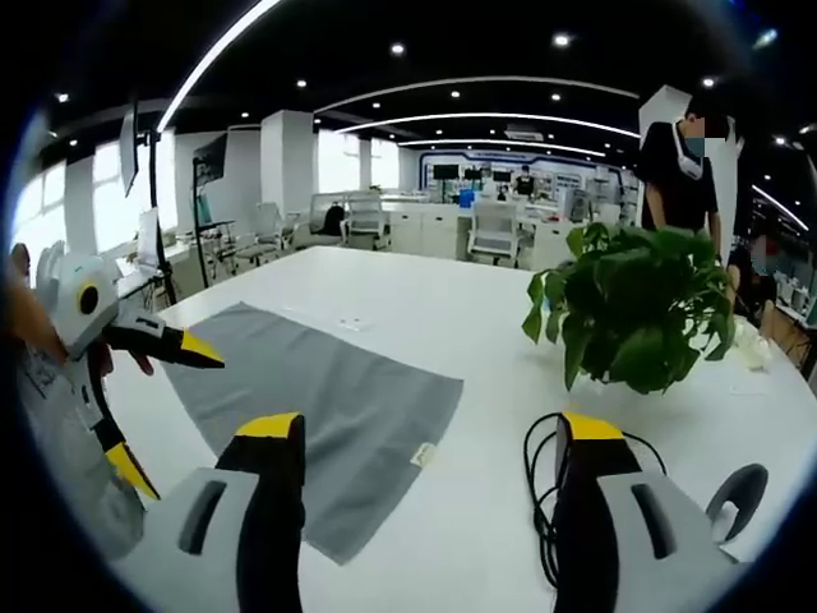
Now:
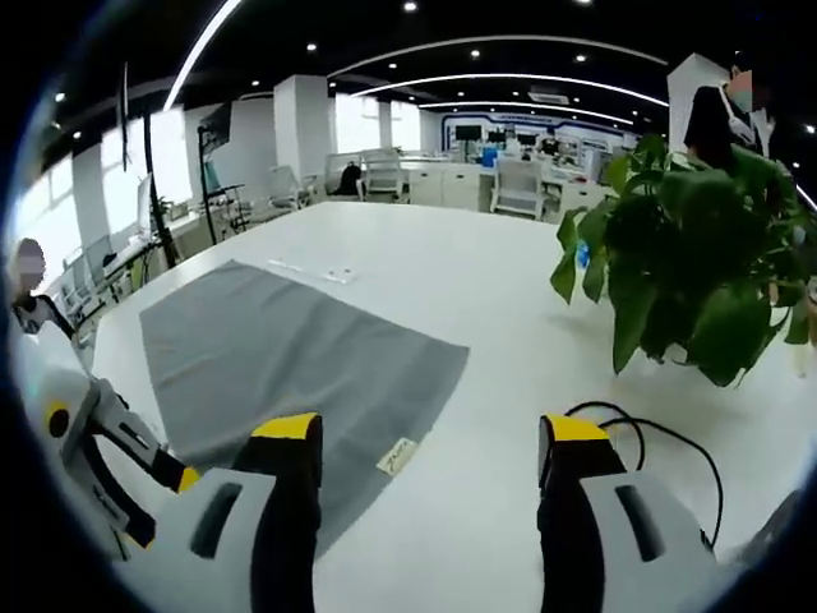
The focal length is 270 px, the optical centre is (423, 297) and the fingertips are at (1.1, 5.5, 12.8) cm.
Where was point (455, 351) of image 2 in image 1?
[453, 383]
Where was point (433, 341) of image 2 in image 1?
[435, 376]
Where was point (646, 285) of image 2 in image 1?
[585, 331]
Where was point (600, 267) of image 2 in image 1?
[557, 318]
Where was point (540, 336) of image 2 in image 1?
[517, 369]
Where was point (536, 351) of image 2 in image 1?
[512, 381]
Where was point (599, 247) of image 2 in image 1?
[557, 302]
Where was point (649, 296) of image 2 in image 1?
[585, 339]
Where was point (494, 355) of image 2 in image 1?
[481, 385]
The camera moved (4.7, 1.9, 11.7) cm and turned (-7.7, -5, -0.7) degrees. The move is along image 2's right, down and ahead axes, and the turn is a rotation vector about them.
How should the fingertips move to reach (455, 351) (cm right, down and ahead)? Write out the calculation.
Match in image 1: (453, 383)
Lens distortion: small
Without the rotation = (453, 383) rotated by (7.7, 5, 0.7) degrees = (475, 346)
Disparity in x = 475 - 455 = 20 px
Pixels from centre = 475 - 423 = 52 px
Depth = (focal length * move right - pixels from centre * move ahead) / disparity = (270 * 4.7 - 52 * 11.7) / 20 = (1269 - 608.4) / 20 = 660.6 / 20 = 33.0 cm
Right of the camera: about 4.1 cm
Down from the camera: about 6.7 cm
Offset = (right, down, depth) - fingertips = (4.1, 6.7, 33.0) - (1.1, 5.5, 12.8) = (3.0, 1.2, 20.2) cm
Between the fingers? no
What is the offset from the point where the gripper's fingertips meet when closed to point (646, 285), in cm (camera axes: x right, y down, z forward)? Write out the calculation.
Match in image 1: (585, 331)
Lens distortion: too large to triangulate
Depth: about 17.3 cm
Right of the camera: about 19.2 cm
Down from the camera: about -1.1 cm
Offset = (right, down, depth) - fingertips = (19.2, -1.1, 17.3) - (1.1, 5.5, 12.8) = (18.1, -6.6, 4.5) cm
Between the fingers? no
